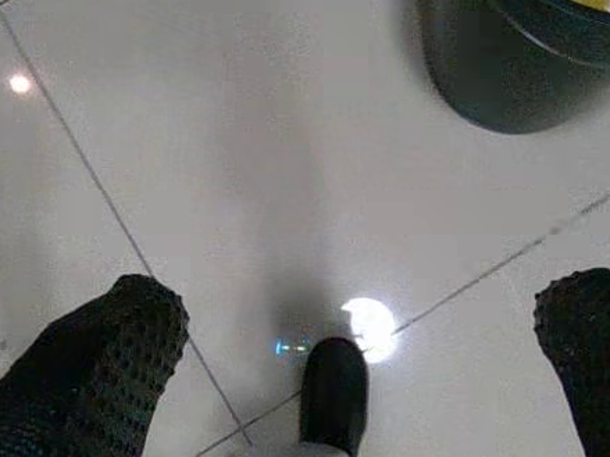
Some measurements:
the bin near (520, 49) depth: 43 cm.
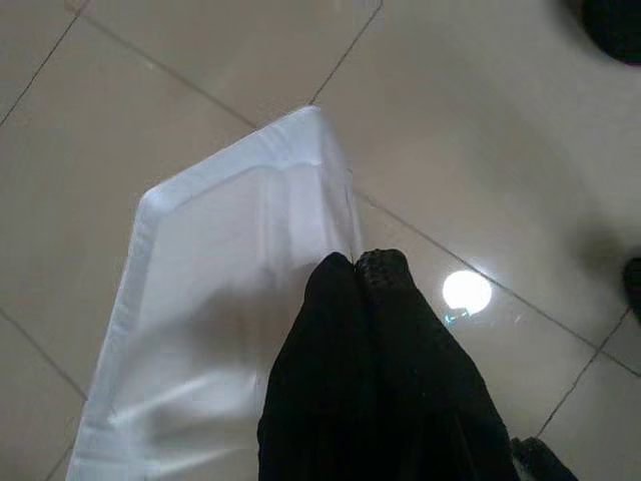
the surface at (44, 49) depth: 86 cm.
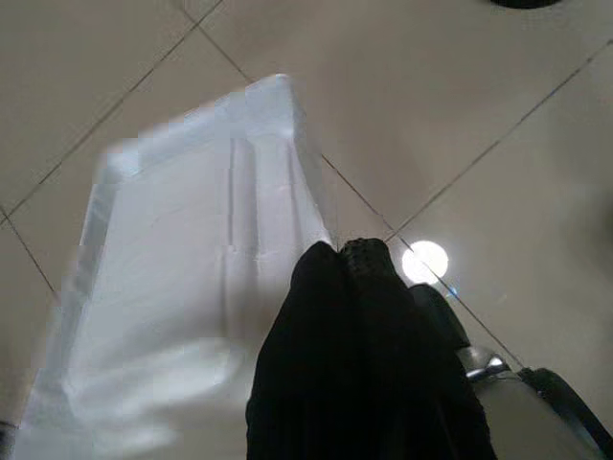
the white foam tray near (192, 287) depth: 13 cm.
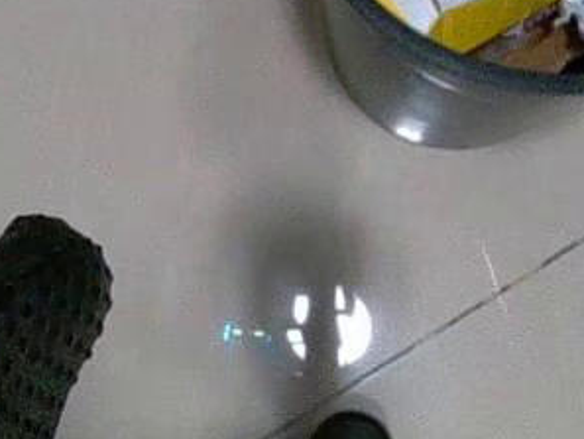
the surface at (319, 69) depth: 62 cm.
